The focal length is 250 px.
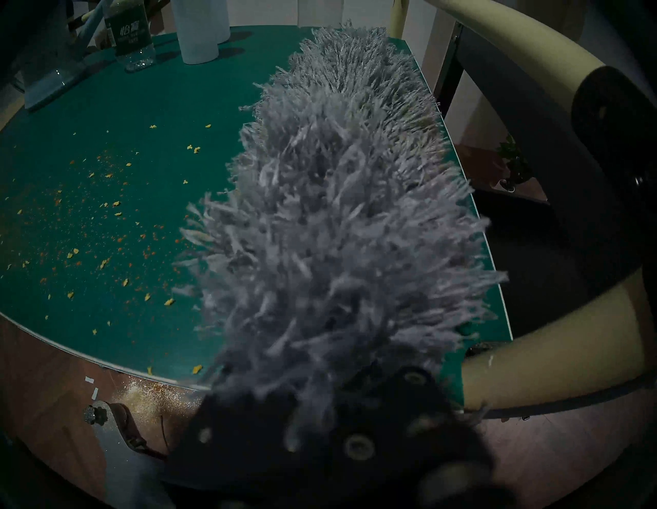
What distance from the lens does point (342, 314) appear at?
77 mm

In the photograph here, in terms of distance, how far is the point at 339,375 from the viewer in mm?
69

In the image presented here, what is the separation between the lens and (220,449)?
0.166 feet

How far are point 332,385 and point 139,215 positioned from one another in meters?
0.160

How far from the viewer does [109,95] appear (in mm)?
253

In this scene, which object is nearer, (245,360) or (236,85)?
(245,360)

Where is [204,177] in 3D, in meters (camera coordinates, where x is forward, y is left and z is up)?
(0.171, 0.085, 0.054)

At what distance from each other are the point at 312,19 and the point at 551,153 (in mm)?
499

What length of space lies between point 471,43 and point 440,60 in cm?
146.4

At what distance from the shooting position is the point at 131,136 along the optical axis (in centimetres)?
19.9

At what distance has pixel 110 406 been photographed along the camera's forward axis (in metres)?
0.615

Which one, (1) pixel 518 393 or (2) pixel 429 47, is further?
(2) pixel 429 47

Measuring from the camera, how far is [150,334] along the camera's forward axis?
11.2cm

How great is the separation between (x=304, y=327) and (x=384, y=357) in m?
0.027

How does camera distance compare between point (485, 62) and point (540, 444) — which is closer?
point (485, 62)

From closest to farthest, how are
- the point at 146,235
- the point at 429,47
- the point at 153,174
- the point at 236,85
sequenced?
the point at 146,235
the point at 153,174
the point at 236,85
the point at 429,47

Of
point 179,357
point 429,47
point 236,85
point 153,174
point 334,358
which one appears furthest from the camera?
point 429,47

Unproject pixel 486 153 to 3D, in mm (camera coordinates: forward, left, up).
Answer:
(1671, -1179, 727)

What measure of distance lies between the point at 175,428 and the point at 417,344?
0.931 meters

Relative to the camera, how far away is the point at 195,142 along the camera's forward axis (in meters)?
0.194

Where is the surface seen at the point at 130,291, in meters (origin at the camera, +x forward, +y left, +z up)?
(0.122, 0.104, -0.021)

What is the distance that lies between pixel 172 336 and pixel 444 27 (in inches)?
67.72

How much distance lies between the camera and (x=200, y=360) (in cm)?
10.8
